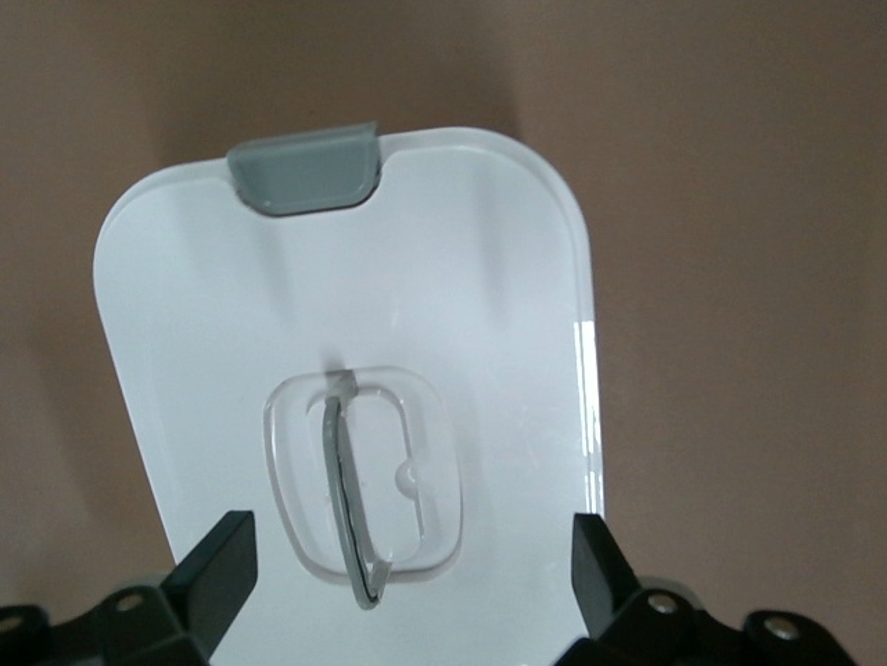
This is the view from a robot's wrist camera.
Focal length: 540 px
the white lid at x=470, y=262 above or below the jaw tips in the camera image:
above
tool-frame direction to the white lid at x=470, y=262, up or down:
up
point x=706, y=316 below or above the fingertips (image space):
above
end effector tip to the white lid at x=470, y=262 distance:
0.12 metres
